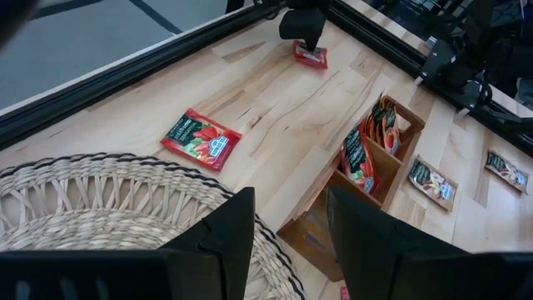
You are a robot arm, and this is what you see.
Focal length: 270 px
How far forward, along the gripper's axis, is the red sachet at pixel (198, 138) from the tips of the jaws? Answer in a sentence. Ignoring sideways offset, the red sachet at pixel (198, 138) is ahead of the fingertips along the tool axis by 0.209 metres.
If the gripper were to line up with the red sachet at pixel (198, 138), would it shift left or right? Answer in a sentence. The red sachet at pixel (198, 138) is positioned to the gripper's left.
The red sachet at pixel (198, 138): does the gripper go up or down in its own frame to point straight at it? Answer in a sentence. In the tool frame, the vertical direction toward the red sachet at pixel (198, 138) is down.
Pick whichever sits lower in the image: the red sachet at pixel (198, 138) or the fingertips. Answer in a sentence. In the image, the fingertips appear lower than the red sachet at pixel (198, 138).
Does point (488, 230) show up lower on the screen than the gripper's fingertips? Yes.
